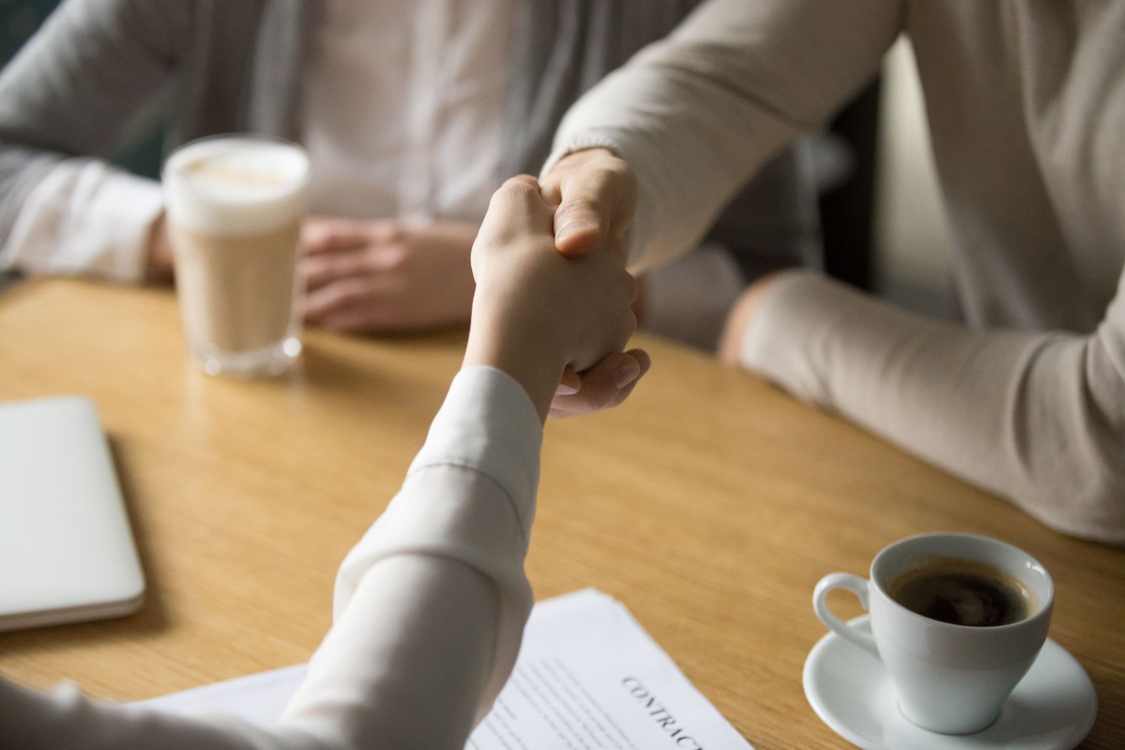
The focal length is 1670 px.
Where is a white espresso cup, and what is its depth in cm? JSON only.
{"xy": [940, 648], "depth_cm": 69.4}
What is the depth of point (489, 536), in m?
0.61
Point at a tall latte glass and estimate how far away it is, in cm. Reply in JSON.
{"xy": [238, 250], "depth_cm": 99.9}
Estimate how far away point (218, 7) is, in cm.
130.2
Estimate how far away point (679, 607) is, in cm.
80.6
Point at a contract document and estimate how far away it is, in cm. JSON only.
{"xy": [545, 688], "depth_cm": 74.5}
